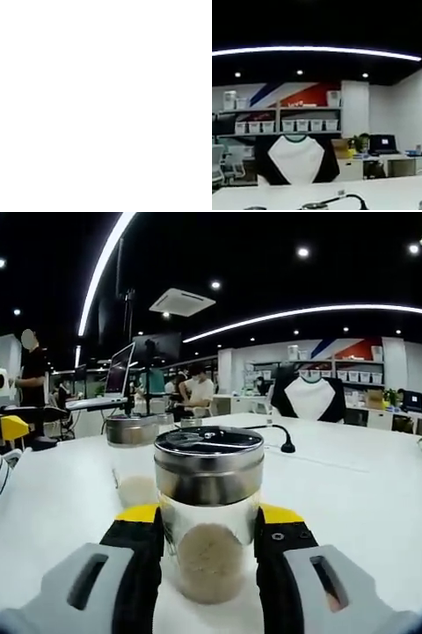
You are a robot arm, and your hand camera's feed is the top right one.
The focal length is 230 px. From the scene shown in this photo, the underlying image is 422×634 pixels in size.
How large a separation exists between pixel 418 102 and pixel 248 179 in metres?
3.67

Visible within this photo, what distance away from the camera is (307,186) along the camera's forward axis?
3.338ft

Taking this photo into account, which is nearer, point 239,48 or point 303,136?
point 303,136

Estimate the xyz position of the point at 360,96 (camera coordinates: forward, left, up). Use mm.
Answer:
(5540, -1035, 204)

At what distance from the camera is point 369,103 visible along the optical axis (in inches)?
219.10

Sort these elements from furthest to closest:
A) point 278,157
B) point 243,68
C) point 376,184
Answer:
1. point 243,68
2. point 278,157
3. point 376,184

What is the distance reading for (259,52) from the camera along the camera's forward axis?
15.542 feet

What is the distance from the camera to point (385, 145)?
3342mm

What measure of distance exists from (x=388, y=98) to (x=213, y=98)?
4440 millimetres

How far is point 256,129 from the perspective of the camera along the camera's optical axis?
198.88 inches

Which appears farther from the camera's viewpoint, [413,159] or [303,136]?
[413,159]

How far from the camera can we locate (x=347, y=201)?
0.68 metres

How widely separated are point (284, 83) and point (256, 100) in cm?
77.6

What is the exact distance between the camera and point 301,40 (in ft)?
13.68

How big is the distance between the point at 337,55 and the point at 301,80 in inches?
43.89

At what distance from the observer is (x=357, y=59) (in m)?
5.12

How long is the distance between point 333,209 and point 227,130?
11.096 feet

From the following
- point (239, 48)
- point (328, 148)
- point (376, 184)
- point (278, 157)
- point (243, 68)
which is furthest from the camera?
point (243, 68)

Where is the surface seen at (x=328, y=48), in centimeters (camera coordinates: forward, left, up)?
(377.1, -15.1, 93.7)

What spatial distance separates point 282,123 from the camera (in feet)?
16.82

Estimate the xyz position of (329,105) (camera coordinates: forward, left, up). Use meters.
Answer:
(5.343, -0.289, -0.014)

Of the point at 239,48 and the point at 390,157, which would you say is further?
the point at 239,48

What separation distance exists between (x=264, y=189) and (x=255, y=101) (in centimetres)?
469.2
